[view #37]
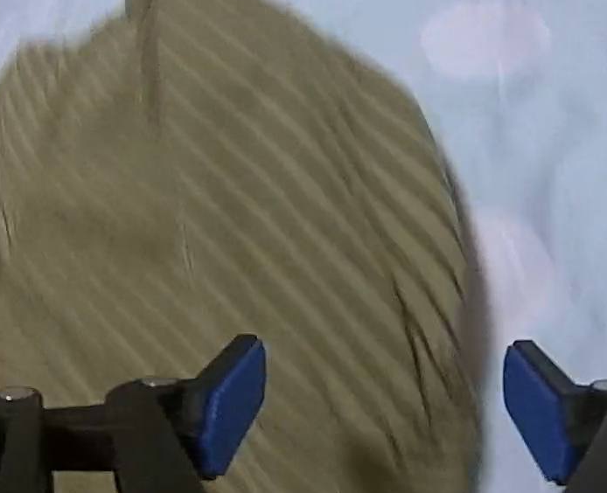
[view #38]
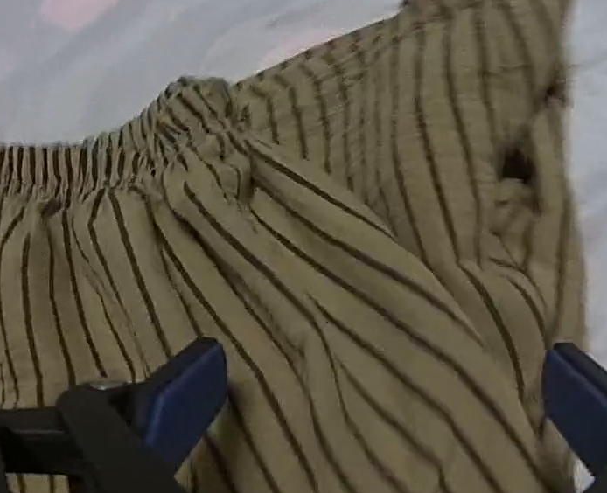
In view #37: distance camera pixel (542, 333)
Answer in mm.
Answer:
254 mm
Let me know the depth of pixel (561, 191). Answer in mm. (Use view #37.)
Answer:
280 mm
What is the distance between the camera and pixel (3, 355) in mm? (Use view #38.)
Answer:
192 mm
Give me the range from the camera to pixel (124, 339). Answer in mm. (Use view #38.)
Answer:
192 mm
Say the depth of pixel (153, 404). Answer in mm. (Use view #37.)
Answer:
93 mm
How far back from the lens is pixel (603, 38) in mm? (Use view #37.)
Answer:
312 mm
